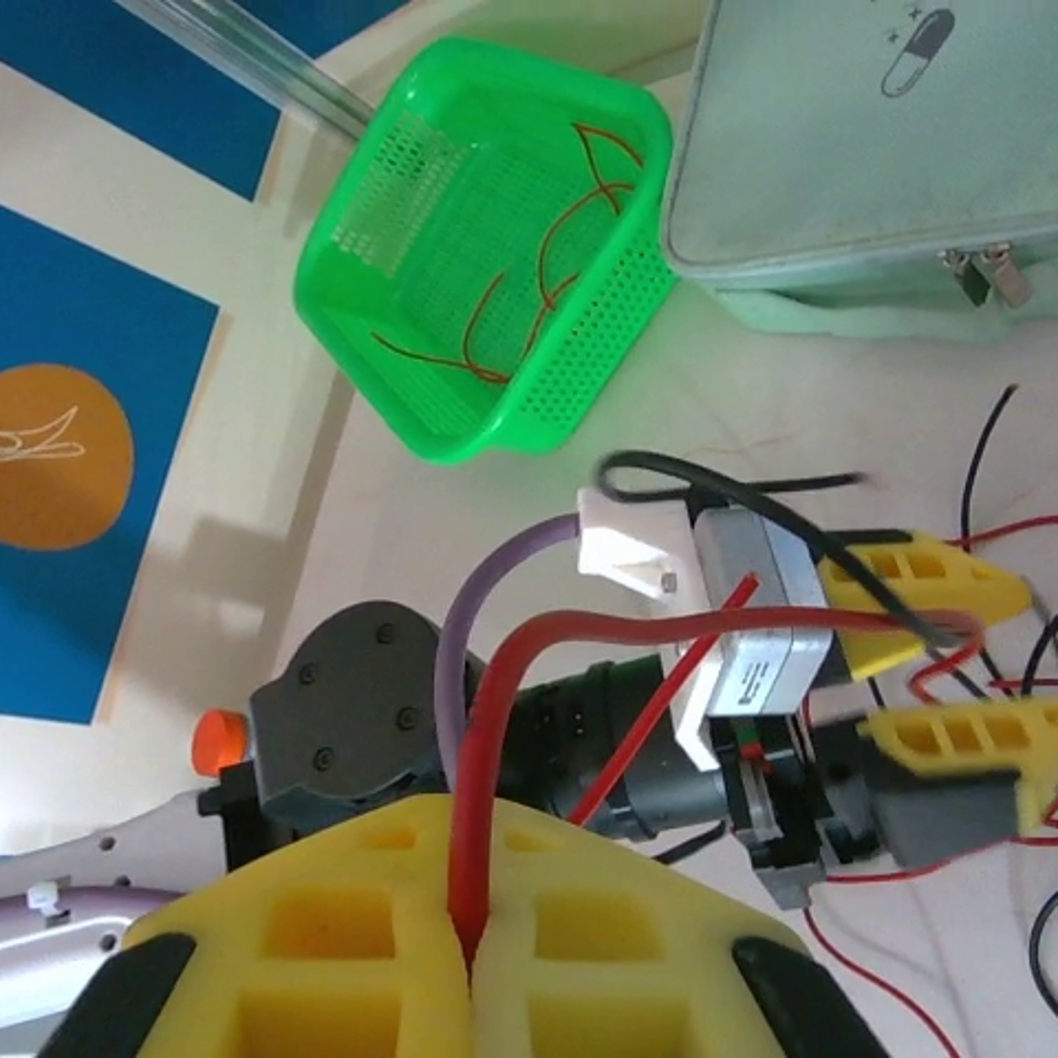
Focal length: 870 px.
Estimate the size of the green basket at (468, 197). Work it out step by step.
Physical span ≈ 26.8 cm
Edge pixels: (394, 433), (593, 75)
Span in pixels = √((593 - 394)² + (433 - 75)²) = 410 px
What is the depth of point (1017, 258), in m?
0.358
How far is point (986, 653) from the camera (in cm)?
38.8
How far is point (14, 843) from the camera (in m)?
0.768
